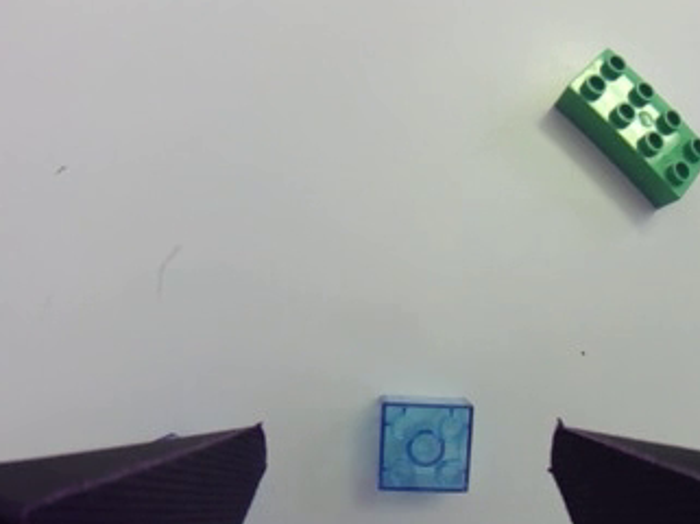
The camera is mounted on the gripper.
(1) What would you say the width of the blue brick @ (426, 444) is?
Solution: Maybe 30 mm.
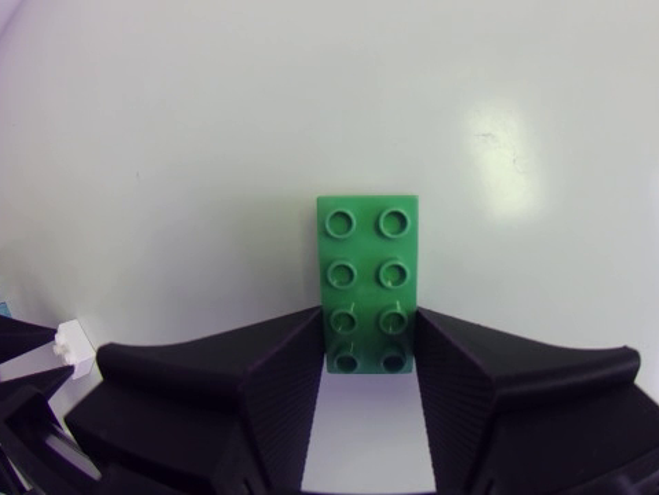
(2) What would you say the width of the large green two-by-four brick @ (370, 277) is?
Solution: Maybe 33 mm.
